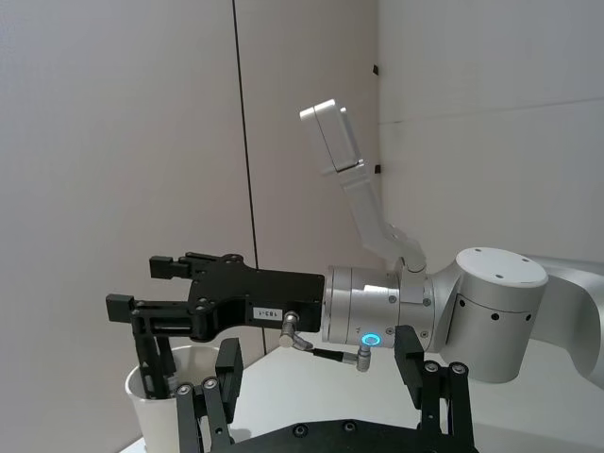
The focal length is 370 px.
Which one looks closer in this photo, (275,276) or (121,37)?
(275,276)

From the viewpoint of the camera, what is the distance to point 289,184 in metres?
0.584

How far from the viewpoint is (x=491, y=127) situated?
65.9cm

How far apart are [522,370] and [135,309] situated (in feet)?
1.735

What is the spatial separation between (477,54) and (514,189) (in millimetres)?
247

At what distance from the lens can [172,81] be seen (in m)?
0.411

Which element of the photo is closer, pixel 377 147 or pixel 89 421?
pixel 89 421

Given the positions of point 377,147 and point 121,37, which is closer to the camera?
point 121,37

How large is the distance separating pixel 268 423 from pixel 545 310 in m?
0.317

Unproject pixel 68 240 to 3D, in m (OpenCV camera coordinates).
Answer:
(-0.216, 0.017, 0.338)

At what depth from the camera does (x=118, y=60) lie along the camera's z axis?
0.363m

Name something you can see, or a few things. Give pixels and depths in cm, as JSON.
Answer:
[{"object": "cup", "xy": [155, 404], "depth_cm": 28.2}]

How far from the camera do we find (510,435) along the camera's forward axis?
402 mm

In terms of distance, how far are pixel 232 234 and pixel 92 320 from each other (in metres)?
0.194

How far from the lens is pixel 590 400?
0.455m

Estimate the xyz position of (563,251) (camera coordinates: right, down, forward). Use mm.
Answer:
(446, 51, 631)

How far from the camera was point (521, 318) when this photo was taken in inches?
9.17

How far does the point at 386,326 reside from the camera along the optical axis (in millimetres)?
250
